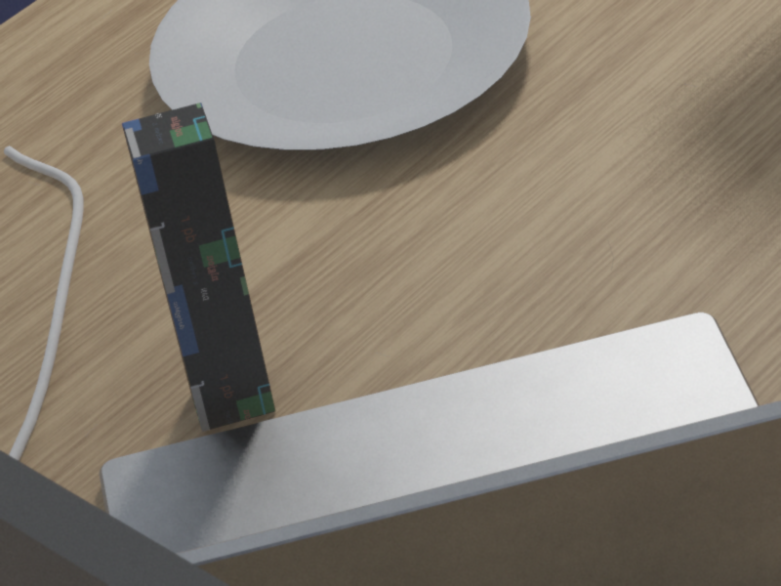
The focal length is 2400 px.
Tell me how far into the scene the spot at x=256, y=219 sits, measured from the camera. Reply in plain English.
Around 1.49 m.
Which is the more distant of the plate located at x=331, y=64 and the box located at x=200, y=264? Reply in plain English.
The plate is farther.
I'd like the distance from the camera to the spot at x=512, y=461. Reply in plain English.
It's about 1.28 m away.
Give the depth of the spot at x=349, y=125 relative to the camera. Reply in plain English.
About 1.54 m from the camera.
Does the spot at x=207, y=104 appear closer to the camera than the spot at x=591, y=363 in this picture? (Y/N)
N
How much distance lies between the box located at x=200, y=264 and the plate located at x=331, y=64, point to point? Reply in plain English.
Roughly 0.36 m in a straight line.
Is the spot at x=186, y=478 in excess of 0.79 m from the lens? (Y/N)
Y
